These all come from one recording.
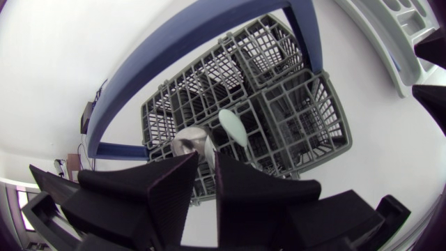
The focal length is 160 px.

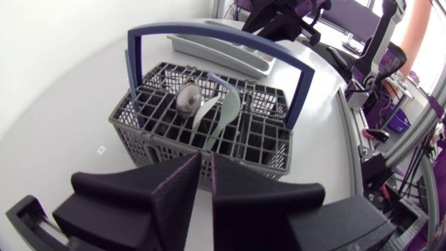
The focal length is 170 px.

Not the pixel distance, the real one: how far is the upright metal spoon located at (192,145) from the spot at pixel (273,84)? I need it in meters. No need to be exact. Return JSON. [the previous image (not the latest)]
{"result_m": 0.08}
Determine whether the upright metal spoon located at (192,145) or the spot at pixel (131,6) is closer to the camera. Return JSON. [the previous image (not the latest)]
{"result": "upright metal spoon located at (192,145)"}
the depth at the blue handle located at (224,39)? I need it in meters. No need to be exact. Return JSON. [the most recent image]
{"result_m": 0.15}
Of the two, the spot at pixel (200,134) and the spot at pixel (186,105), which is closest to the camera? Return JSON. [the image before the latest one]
{"result": "spot at pixel (200,134)"}
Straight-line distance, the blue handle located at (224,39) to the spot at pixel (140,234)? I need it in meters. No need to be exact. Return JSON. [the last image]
{"result_m": 0.16}
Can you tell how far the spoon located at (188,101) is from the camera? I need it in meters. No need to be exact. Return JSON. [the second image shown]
{"result_m": 0.19}
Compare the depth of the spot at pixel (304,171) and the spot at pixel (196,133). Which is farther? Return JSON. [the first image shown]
{"result": "spot at pixel (196,133)"}
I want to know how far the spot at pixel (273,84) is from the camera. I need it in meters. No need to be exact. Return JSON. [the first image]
{"result_m": 0.12}
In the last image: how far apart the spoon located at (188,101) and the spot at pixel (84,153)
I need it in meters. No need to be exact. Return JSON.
{"result_m": 0.25}
